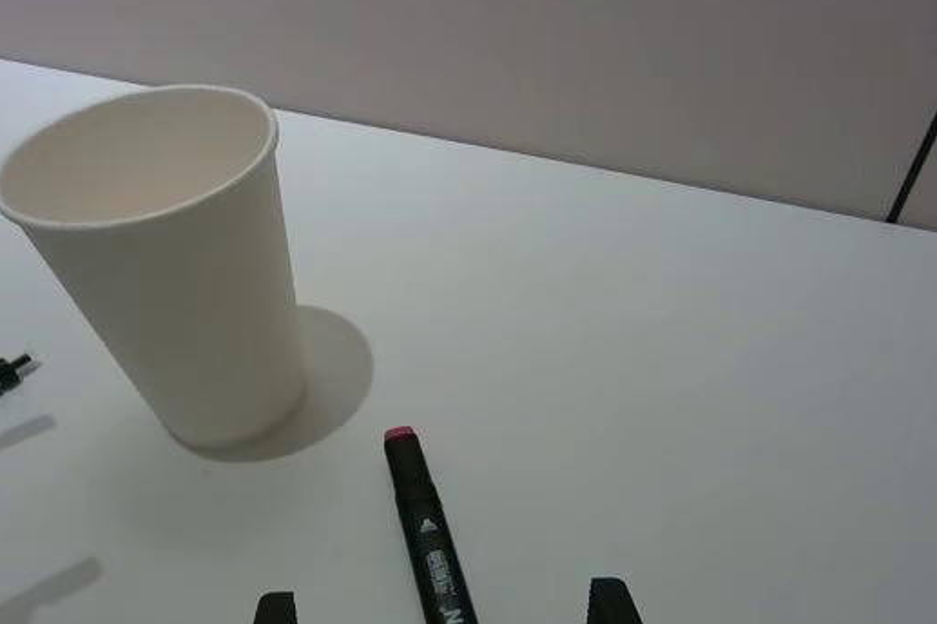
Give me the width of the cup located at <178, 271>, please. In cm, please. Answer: 8.0 centimeters.
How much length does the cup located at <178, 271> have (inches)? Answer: 4.9 inches.
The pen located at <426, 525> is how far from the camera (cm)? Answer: 24.7 centimeters.
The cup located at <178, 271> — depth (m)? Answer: 0.220 meters.
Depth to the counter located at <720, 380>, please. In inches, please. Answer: 11.9 inches.
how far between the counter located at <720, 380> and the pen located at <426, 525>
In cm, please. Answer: 14.7 centimeters.
